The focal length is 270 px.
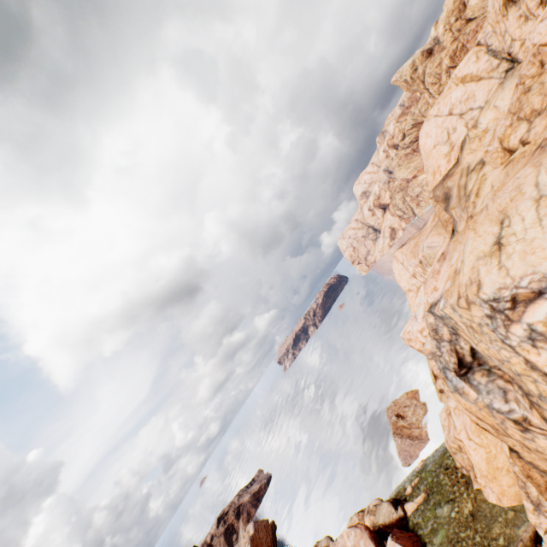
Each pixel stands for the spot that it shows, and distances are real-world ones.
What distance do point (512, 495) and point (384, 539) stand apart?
17.7 m

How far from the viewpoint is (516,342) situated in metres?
10.6

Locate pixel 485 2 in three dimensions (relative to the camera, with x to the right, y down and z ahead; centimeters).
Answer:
(5830, -7479, 7538)

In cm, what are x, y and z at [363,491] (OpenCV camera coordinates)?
(1612, 3890, 4891)

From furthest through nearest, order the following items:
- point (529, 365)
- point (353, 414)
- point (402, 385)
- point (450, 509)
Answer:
1. point (353, 414)
2. point (402, 385)
3. point (450, 509)
4. point (529, 365)

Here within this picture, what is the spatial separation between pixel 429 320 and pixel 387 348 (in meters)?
67.6

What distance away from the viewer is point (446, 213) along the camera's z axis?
26.3 m

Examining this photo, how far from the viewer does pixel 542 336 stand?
980cm

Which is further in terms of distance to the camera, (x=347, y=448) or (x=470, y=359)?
(x=347, y=448)

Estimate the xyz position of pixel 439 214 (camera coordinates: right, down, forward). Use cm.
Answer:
(1845, -659, 3036)

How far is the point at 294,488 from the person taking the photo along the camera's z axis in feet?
249

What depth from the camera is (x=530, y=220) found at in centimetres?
1016

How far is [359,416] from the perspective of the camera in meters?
67.4

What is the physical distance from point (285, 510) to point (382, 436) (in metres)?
40.0

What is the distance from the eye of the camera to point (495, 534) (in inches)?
878

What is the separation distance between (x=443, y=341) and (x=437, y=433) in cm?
3613

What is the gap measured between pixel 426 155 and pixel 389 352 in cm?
5507

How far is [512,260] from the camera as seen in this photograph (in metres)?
10.3

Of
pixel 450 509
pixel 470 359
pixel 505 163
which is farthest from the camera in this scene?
pixel 450 509

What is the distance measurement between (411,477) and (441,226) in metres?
36.7

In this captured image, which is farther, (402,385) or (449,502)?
(402,385)

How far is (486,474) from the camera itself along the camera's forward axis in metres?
24.6

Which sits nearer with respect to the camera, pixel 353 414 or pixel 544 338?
pixel 544 338
